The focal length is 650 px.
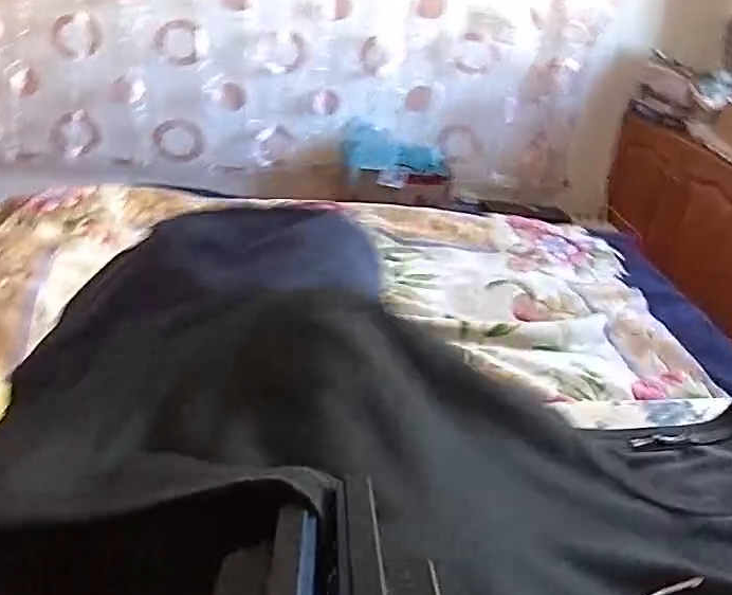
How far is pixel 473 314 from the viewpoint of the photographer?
1.119 meters

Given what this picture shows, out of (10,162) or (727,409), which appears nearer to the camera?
(727,409)

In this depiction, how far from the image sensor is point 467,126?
6.969 ft

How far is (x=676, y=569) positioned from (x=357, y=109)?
1908 mm

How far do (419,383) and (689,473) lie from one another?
22.6cm

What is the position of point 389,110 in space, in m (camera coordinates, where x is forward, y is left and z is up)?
(2.062, -0.081, 0.605)

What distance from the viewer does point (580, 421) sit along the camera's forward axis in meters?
0.418

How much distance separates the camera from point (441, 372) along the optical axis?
0.983 ft

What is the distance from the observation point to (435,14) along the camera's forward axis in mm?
1935

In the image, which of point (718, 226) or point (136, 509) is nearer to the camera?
point (136, 509)

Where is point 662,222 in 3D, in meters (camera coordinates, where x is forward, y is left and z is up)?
(2.013, -0.987, 0.257)

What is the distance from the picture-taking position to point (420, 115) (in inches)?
81.98

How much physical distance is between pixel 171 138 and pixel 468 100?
964mm

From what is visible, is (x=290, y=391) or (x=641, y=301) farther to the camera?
(x=641, y=301)

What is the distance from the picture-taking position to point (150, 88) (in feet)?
6.151

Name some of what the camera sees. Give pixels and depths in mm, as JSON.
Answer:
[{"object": "dark blue garment", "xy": [281, 252], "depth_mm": 309}, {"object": "floral quilt", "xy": [556, 305], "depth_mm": 1172}]

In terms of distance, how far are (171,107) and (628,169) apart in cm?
157.2

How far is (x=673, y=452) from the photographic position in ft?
1.309
